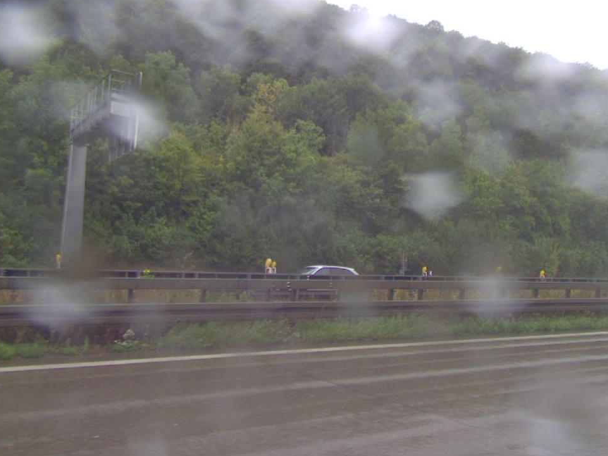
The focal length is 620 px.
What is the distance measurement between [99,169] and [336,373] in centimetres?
2714

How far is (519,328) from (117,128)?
64.1ft

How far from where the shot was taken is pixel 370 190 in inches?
1823

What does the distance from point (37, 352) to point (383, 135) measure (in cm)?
4371

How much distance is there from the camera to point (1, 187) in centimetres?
3380

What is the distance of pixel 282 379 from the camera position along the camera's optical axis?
11534 millimetres

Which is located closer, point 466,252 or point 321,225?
point 321,225

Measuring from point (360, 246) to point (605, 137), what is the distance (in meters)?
35.2

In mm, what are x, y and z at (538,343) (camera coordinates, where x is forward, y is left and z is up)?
(15164, -5642, -2693)

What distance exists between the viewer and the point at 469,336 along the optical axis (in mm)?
13922

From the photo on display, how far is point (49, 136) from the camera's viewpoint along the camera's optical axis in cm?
3568

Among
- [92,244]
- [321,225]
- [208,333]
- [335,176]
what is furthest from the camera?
[335,176]

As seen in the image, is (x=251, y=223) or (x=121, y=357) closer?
(x=121, y=357)

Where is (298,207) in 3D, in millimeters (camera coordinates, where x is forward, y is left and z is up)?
(42862, 363, 1338)

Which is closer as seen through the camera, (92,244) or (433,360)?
(433,360)

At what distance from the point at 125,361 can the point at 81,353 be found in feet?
2.26

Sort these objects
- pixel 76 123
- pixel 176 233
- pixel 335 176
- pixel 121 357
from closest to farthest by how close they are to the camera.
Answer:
pixel 121 357 < pixel 76 123 < pixel 176 233 < pixel 335 176

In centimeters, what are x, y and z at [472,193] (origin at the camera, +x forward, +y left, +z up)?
(5381, -1435, 274)

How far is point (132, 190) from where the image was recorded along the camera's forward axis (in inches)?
1453

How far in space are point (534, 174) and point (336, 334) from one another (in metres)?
51.3

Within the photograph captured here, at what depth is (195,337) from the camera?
34.0 ft

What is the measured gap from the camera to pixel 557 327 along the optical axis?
15403mm

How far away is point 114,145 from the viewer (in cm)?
2838
